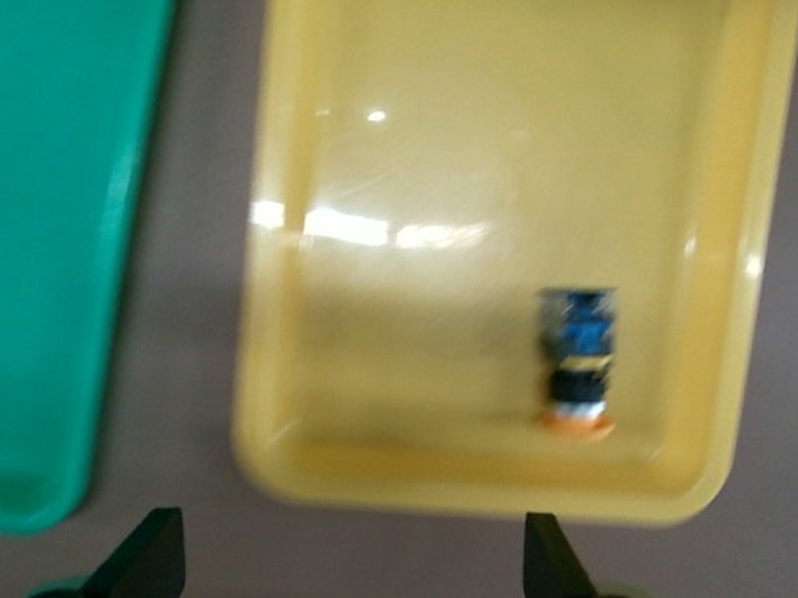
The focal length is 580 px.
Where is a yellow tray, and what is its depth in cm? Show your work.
Location: (495, 128)
Edges: (253, 204), (764, 242)
Size in pixels = sqrt((764 - 253)^2 + (242 - 204)^2) = 512 px
True size ≈ 26.6 cm
Distance = focal length * true size / size in pixels = 580 * 26.6 / 512 = 30.1 cm
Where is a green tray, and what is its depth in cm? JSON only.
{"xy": [38, 45], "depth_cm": 29.7}
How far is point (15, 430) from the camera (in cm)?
31.1
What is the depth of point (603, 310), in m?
0.297
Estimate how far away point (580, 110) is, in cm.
31.9
